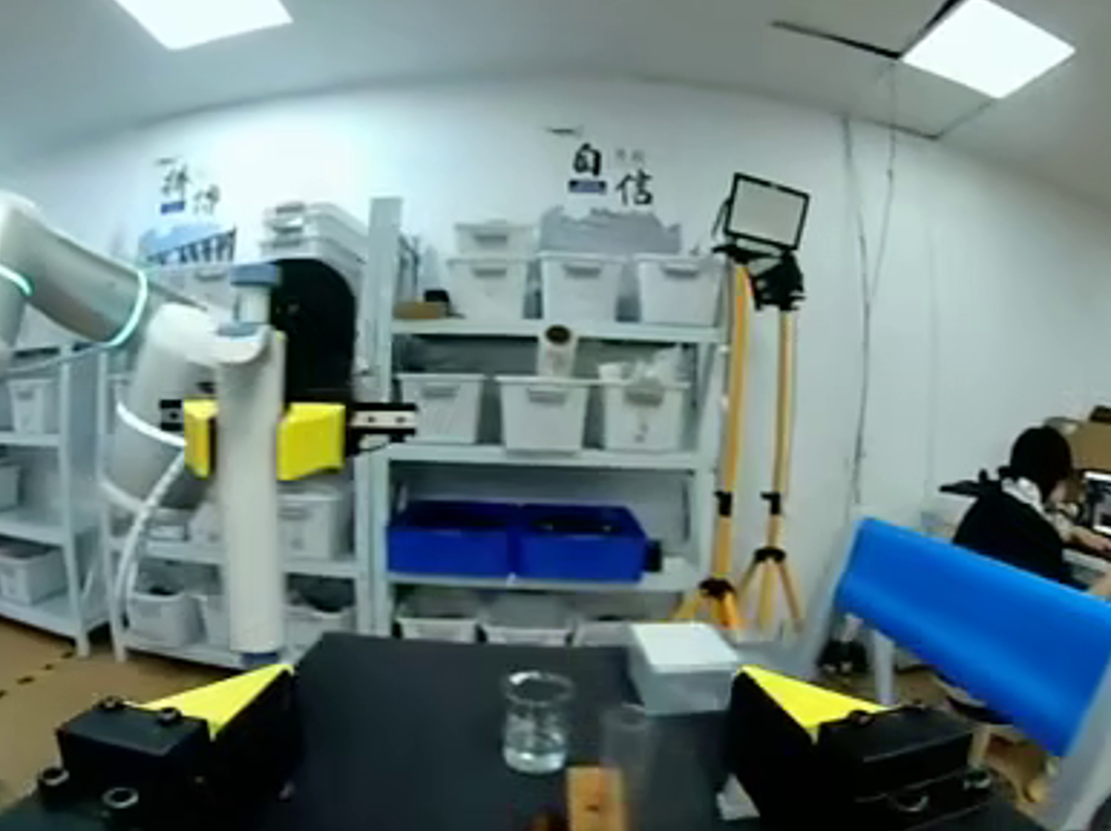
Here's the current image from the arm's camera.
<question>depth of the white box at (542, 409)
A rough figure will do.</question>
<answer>1.9 m</answer>
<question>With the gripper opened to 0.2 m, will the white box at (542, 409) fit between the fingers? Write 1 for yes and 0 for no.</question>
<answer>0</answer>
